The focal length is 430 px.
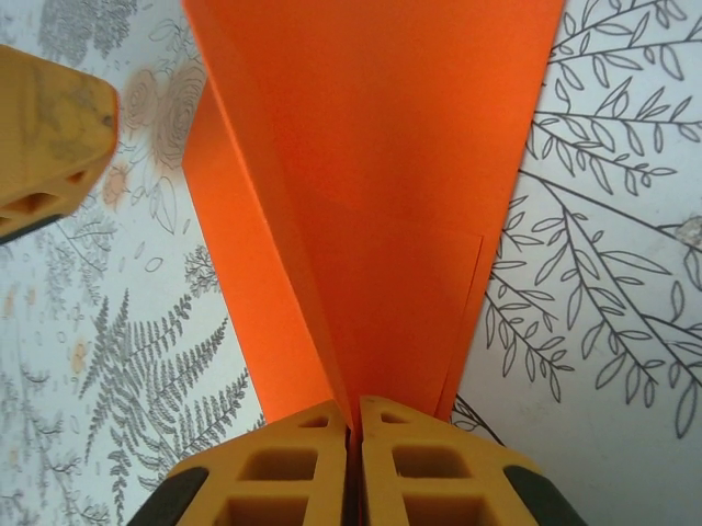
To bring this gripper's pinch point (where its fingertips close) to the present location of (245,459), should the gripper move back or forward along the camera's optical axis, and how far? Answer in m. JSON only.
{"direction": "back", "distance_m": 0.026}

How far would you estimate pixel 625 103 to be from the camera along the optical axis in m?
0.074

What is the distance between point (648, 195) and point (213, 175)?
122mm

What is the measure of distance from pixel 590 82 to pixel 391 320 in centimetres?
6.0

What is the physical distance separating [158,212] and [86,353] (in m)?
0.081

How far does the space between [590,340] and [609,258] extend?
0.047 ft

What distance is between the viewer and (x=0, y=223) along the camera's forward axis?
0.347 ft

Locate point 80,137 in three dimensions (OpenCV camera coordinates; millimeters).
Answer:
(-61, -28, 96)

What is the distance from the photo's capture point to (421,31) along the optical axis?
9.8 cm

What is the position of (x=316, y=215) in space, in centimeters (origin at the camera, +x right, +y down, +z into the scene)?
(-0.9, -1.1, 10.5)

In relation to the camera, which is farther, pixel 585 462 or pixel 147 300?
pixel 147 300

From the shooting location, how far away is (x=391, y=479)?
0.061 m

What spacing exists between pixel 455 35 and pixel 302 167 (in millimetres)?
46

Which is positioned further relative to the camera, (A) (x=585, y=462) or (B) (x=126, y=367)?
(B) (x=126, y=367)

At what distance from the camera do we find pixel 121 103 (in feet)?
0.653

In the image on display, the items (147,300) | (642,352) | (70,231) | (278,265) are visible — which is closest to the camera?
(642,352)

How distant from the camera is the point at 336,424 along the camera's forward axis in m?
0.078

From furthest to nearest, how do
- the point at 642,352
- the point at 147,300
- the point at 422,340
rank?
the point at 147,300
the point at 422,340
the point at 642,352

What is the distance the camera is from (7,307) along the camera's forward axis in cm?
27.3

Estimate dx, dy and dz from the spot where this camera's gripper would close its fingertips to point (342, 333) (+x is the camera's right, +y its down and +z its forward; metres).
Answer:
(-0.003, -0.018, 0.006)

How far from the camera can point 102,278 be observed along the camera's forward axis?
192 mm

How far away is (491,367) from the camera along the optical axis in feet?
0.274

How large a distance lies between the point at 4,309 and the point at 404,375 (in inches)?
11.70

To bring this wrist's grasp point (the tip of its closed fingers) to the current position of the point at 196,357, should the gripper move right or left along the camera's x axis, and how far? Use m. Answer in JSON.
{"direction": "left", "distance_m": 0.052}

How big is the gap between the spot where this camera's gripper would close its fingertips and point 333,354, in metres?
0.015

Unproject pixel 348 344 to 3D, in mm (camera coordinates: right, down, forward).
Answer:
(-1, 19, 99)

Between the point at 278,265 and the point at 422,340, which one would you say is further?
the point at 278,265
